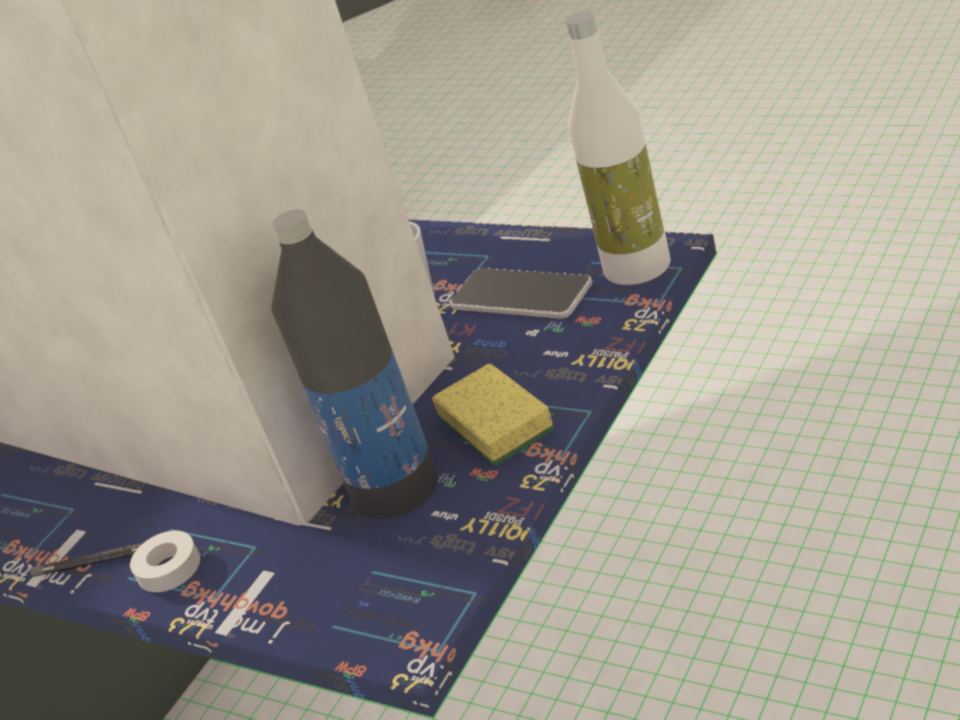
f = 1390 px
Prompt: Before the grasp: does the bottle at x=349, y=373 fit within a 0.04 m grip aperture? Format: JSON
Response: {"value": false}

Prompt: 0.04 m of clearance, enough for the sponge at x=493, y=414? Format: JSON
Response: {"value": false}

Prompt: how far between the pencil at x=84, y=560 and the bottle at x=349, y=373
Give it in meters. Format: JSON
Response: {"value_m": 0.37}

